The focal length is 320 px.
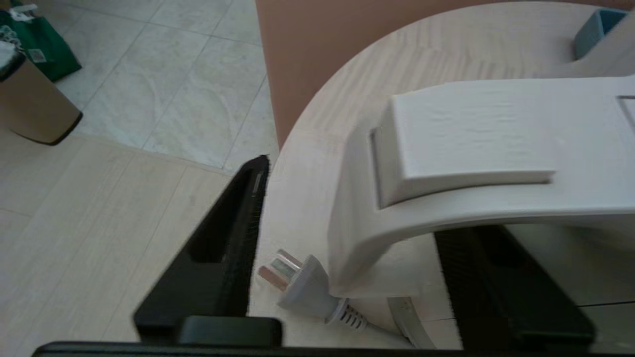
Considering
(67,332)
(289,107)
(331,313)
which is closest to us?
(331,313)

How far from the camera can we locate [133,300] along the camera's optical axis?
940 millimetres

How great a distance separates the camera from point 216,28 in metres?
1.435

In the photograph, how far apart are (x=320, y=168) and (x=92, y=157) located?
1.194 metres

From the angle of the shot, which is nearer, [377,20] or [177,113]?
[377,20]

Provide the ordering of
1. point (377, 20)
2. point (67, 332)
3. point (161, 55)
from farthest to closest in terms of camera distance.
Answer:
point (161, 55) → point (67, 332) → point (377, 20)

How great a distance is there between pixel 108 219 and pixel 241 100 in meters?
0.625

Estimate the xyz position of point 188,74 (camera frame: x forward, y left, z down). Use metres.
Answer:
(1.311, 0.536, -0.440)

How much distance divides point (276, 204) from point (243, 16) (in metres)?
1.485

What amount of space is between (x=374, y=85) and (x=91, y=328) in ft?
3.461

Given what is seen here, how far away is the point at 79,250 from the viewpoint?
3.280ft

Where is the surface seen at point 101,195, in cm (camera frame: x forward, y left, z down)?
(107.9, 73.4, 4.4)

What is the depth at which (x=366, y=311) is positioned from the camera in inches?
8.62

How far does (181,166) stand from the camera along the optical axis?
1131mm

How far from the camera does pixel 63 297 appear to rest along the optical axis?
0.943m

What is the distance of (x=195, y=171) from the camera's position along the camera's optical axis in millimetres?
1123

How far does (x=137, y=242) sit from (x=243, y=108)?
1.968ft

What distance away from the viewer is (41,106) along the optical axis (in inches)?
41.95

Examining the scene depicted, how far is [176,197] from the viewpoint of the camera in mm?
1080

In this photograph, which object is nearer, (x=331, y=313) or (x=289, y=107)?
(x=331, y=313)

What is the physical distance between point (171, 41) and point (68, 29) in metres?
0.467

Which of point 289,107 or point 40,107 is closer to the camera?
point 289,107

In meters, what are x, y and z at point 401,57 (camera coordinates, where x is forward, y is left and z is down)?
(0.326, -0.082, -0.126)
